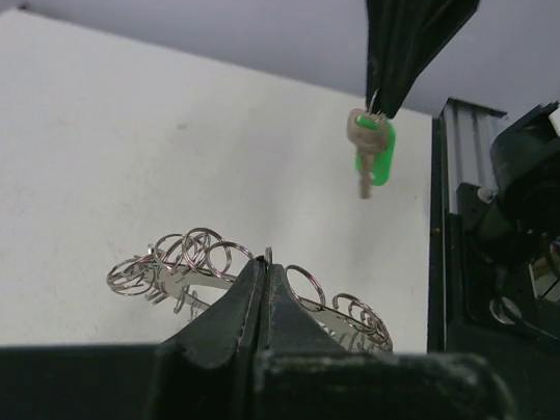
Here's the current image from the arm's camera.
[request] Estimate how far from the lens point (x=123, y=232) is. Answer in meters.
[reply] 0.392 metres
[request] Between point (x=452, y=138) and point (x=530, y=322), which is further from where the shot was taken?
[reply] Point (x=452, y=138)
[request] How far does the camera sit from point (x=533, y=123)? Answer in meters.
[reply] 0.354 metres
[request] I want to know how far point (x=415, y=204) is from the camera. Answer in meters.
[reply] 0.475 metres
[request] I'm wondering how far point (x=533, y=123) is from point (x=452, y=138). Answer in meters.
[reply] 0.234 metres
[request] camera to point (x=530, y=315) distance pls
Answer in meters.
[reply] 0.377 metres
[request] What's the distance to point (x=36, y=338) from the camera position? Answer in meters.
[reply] 0.310 metres
